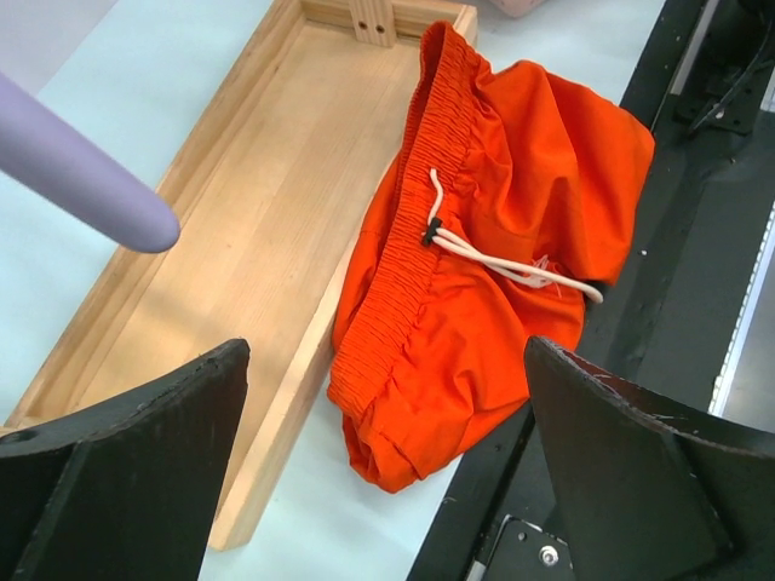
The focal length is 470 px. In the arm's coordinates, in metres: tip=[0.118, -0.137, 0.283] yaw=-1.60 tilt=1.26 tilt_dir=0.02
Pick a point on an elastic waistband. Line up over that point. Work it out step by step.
Elastic waistband: pixel (437, 136)
Where the gripper would land: (434, 423)
Error right in the picture ≈ 0.014 m
Error up in the picture ≈ 0.231 m
Picture right, in the arm's axes = (cos(yaw), sin(yaw)) = (cos(-1.60), sin(-1.60)) = (-0.029, -1.000)
Picture up, in the arm's axes = (-sin(yaw), cos(yaw)) = (1.000, -0.029)
Move = error right × picture right + error up × picture up = 0.014 × (-0.029, -1.000) + 0.231 × (1.000, -0.029) = (0.231, -0.021) m
New position = tip + move = (0.118, -0.137) + (0.231, -0.021) = (0.349, -0.158) m
Length of the move = √(0.231² + (-0.021)²) = 0.232 m
Already lined up (within 0.02 m)? 0.232 ≥ 0.02, so no
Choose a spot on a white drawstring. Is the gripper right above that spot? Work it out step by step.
White drawstring: pixel (539, 277)
Where the gripper would land: (434, 423)
Error right in the picture ≈ 0.090 m
Error up in the picture ≈ 0.115 m
Picture right, in the arm's axes = (cos(yaw), sin(yaw)) = (cos(-1.60), sin(-1.60)) = (-0.029, -1.000)
Picture up, in the arm's axes = (-sin(yaw), cos(yaw)) = (1.000, -0.029)
Move = error right × picture right + error up × picture up = 0.090 × (-0.029, -1.000) + 0.115 × (1.000, -0.029) = (0.112, -0.093) m
New position = tip + move = (0.118, -0.137) + (0.112, -0.093) = (0.230, -0.230) m
Length of the move = √(0.112² + (-0.093)²) = 0.146 m
Lined up (within 0.02 m)? 0.146 ≥ 0.02, so no
